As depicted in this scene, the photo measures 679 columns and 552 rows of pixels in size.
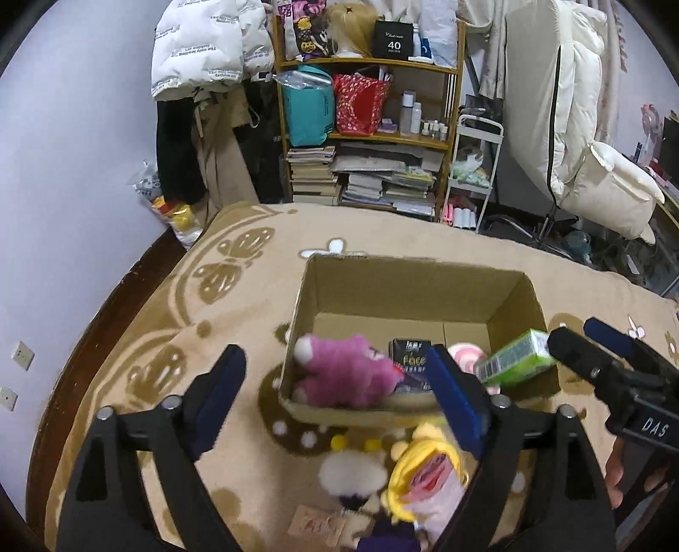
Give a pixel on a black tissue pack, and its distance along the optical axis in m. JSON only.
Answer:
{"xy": [410, 361], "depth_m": 0.269}

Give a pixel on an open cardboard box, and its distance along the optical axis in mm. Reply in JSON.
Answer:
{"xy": [408, 289], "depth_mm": 278}

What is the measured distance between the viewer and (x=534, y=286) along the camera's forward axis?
0.375 metres

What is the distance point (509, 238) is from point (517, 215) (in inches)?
11.12

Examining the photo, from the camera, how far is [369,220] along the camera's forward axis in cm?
50.2

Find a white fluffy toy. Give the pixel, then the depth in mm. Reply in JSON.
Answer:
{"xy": [350, 471], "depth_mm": 181}

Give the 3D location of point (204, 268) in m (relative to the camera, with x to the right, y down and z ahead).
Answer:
(-0.236, -0.016, 0.428)

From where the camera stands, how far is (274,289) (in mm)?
368

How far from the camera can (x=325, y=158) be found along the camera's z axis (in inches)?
38.95

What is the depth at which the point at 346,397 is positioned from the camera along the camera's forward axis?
217 mm

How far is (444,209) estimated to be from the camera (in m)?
1.092

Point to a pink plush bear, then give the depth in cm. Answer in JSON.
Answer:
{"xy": [344, 376], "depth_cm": 20.4}

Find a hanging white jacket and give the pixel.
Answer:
(208, 47)

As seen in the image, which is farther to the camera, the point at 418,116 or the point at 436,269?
the point at 418,116

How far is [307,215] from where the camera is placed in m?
0.518

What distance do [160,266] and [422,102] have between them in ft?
4.744

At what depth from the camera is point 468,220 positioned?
1067 mm

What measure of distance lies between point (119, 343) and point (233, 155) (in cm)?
85.5

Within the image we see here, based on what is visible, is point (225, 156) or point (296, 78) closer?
point (296, 78)

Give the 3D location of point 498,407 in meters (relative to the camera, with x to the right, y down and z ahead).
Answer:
(0.054, 0.043, 0.067)

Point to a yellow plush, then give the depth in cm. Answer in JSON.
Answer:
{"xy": [425, 467], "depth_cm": 16.1}

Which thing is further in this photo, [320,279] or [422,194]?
[422,194]

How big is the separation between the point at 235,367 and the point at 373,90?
3.306 feet
